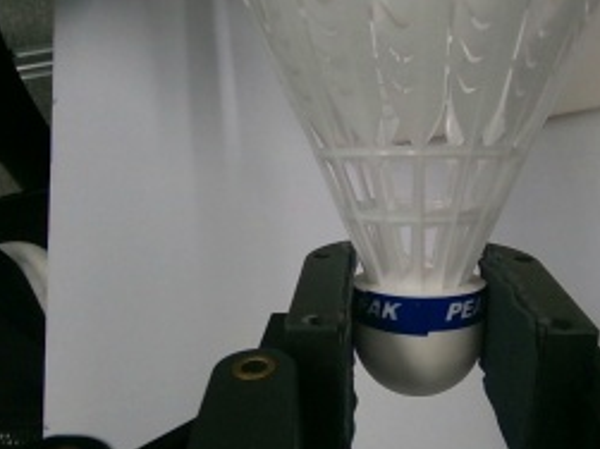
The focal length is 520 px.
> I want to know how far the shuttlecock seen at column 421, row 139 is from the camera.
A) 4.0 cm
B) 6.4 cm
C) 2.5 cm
B
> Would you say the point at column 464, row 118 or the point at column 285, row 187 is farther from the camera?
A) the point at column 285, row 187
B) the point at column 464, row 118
A
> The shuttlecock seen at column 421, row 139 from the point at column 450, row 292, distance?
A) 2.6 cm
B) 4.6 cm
A
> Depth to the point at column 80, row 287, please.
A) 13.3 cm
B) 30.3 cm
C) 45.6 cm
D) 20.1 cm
B
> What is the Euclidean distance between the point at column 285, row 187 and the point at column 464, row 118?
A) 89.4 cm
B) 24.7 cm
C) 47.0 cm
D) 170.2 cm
B
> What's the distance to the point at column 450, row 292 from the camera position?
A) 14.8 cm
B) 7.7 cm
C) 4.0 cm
B
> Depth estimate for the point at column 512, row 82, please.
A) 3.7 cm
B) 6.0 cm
B
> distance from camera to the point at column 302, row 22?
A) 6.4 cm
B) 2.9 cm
A
